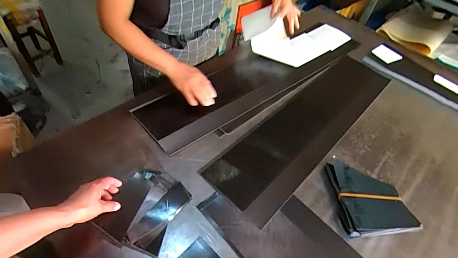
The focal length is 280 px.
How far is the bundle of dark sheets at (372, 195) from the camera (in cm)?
69.0
